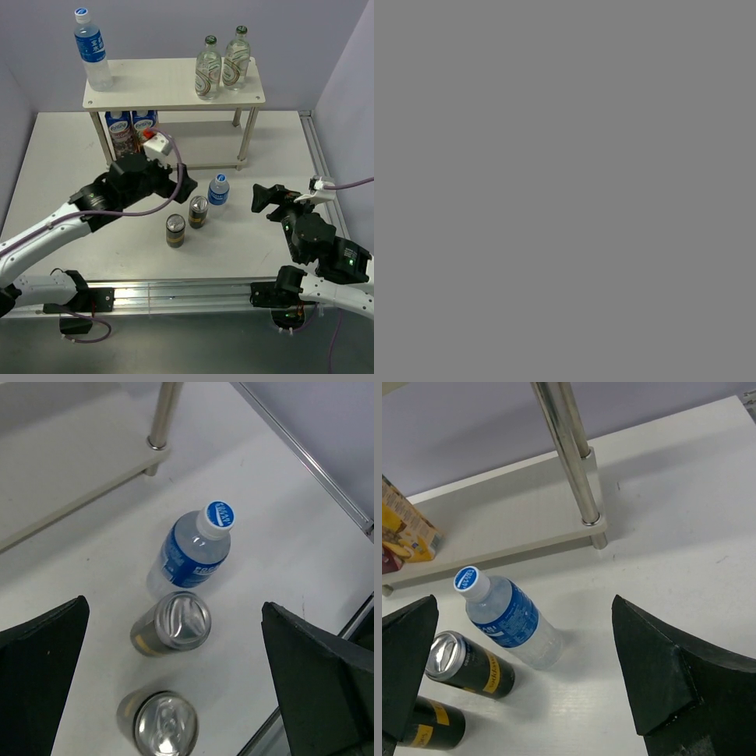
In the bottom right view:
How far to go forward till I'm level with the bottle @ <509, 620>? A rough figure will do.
about 8 centimetres
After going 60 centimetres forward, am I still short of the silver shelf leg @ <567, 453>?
no
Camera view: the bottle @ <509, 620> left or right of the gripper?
left
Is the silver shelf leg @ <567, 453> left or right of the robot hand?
right
